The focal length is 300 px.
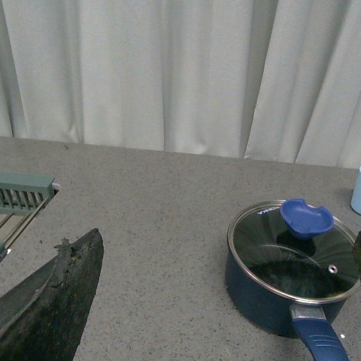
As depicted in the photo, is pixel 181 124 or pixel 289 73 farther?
pixel 181 124

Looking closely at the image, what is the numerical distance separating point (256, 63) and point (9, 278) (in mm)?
582

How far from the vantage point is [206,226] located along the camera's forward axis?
520 millimetres

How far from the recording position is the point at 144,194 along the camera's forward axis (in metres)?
0.594

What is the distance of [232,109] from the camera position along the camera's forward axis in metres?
0.660

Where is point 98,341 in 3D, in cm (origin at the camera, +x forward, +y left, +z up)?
(34.6, 9.4, -18.5)

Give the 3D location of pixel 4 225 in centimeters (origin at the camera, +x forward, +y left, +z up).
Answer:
(61.0, 34.7, -8.9)

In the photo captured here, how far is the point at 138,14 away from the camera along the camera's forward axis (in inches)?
23.14

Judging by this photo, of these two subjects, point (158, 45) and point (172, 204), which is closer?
point (172, 204)

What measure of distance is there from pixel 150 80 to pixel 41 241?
0.388 metres

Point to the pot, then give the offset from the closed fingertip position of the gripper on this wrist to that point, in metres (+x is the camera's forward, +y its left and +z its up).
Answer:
(281,293), offset (0.207, -0.090, -0.099)

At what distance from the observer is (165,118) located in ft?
2.351

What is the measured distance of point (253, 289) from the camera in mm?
330

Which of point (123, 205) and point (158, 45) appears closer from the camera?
point (123, 205)

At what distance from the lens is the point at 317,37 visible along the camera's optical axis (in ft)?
1.892

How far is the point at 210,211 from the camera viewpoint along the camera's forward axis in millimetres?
553

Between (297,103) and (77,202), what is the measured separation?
504 mm

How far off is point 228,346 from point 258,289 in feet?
0.265
